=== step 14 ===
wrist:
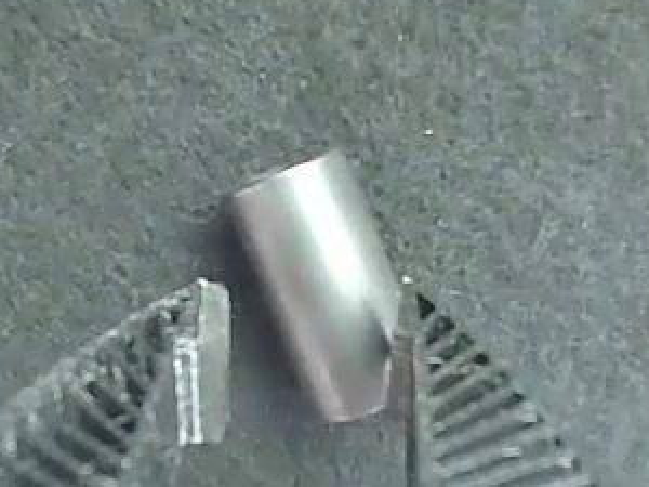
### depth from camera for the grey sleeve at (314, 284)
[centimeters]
~14.0 cm

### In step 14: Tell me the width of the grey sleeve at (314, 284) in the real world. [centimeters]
~1.8 cm

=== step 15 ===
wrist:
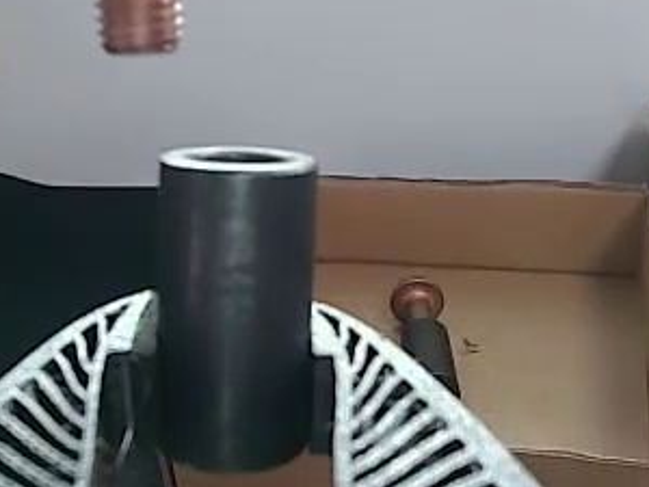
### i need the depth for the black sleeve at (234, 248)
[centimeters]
~11.4 cm

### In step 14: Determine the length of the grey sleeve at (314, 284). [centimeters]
~3.7 cm

